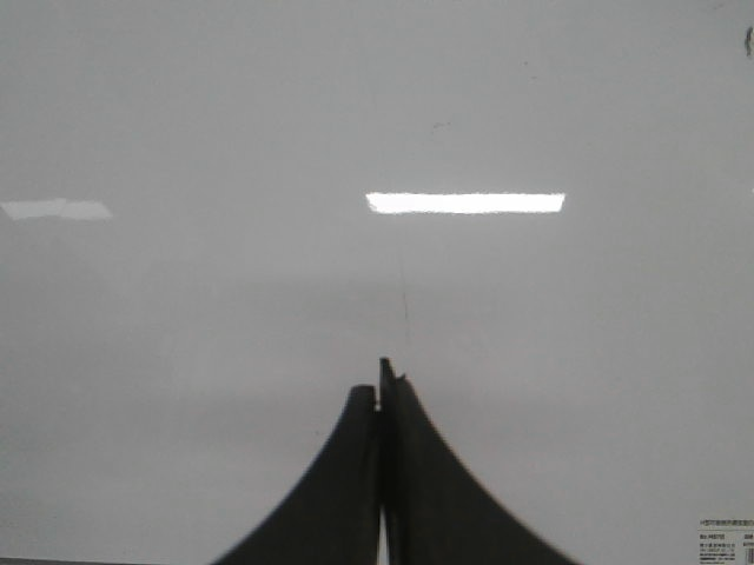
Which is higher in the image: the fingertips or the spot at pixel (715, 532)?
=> the fingertips
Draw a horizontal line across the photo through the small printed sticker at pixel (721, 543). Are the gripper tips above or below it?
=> above
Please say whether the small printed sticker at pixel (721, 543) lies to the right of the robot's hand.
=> yes
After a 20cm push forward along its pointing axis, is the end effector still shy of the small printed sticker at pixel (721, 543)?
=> no
